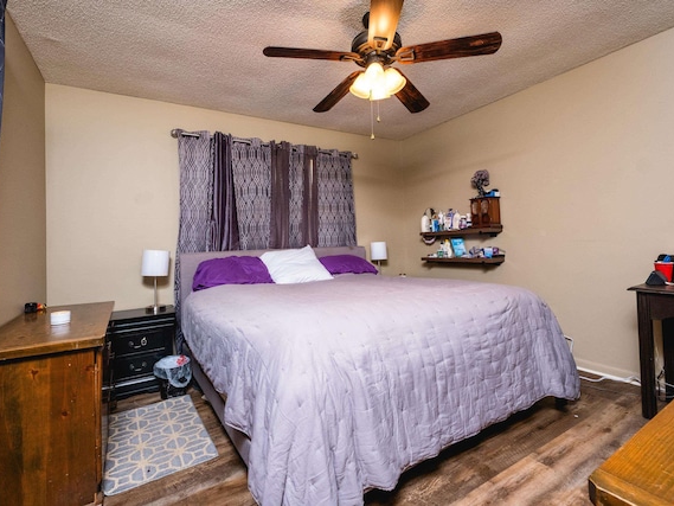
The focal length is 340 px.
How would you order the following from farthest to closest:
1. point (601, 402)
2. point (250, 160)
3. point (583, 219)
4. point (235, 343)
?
1. point (250, 160)
2. point (583, 219)
3. point (601, 402)
4. point (235, 343)

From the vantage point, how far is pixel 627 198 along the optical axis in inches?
101

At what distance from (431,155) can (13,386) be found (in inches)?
162

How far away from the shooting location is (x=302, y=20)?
2049 mm

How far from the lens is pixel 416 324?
1526 millimetres

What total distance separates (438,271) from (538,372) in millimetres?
2197

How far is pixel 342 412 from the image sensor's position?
3.95 ft

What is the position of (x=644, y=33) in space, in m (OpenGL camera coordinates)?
(2.11, 1.51, -2.38)

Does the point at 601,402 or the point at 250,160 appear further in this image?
the point at 250,160

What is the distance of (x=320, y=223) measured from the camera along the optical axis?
3837 millimetres

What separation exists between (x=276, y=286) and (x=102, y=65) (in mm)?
2082

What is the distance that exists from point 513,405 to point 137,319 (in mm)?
2581

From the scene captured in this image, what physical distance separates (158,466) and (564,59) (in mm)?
3847

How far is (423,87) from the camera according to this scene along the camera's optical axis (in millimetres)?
3014

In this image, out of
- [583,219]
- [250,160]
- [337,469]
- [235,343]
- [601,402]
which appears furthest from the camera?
[250,160]

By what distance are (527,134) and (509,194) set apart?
0.56 m

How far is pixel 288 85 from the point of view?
2.89m

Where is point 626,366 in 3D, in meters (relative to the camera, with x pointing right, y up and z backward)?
(2.18, -0.86, -2.62)

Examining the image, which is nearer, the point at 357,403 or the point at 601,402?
the point at 357,403

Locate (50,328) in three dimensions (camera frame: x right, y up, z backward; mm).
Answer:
(-1370, -361, -1563)

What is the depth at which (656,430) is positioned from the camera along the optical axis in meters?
0.48

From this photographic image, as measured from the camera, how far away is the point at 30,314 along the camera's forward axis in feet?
6.33

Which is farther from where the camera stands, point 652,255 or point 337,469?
point 652,255
